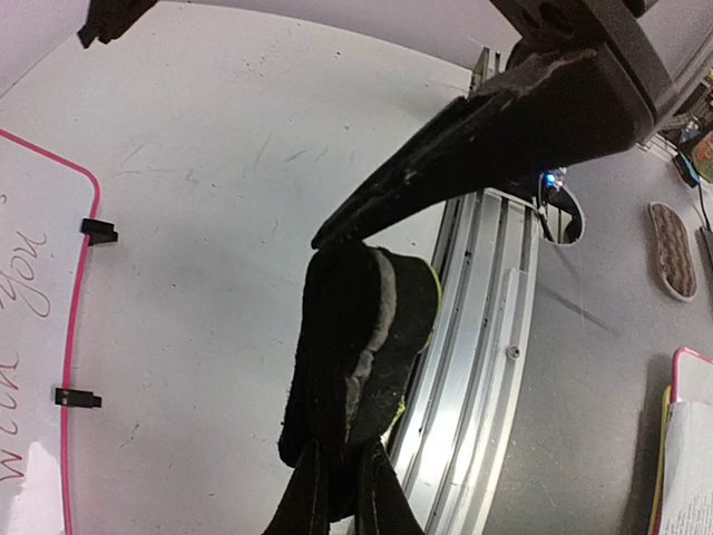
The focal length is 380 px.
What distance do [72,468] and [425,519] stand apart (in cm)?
28.7

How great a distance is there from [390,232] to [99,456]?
0.331 meters

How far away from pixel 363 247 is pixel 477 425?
263mm

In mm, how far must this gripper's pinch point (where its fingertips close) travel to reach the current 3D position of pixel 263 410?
203

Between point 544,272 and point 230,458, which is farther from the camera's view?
point 544,272

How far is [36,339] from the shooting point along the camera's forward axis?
222 millimetres

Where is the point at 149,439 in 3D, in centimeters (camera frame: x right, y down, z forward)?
(-15.5, 14.1, 24.9)

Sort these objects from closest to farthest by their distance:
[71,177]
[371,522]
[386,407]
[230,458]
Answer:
[371,522] < [386,407] < [230,458] < [71,177]

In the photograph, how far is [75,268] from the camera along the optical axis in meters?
0.271

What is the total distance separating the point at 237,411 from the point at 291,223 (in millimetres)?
176

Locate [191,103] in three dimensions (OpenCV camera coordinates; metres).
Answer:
(-0.193, -0.195, 0.416)

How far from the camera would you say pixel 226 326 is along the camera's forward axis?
30.1cm

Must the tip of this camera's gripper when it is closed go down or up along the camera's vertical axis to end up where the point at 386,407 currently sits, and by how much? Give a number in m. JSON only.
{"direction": "up", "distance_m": 0.019}

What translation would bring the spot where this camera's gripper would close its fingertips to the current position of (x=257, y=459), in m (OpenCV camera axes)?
(-0.068, 0.099, 0.163)

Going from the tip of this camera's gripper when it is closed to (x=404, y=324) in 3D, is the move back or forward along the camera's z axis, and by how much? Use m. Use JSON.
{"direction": "back", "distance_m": 0.020}

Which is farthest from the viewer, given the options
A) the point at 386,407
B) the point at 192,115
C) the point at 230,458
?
the point at 192,115

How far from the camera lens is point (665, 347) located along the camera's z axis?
32.6cm

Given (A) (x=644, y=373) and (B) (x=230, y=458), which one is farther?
(A) (x=644, y=373)

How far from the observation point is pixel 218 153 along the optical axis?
1.254 ft

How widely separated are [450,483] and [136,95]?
555mm

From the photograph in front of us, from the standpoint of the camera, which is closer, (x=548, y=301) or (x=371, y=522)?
(x=371, y=522)

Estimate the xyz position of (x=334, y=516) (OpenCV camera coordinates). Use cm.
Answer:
(-0.3, 5.9, 7.4)

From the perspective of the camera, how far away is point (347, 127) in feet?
1.380

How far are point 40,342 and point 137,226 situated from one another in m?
0.148

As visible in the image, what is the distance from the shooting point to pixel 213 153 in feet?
1.253

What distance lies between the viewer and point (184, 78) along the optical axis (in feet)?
1.433

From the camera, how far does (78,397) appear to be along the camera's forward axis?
0.226m
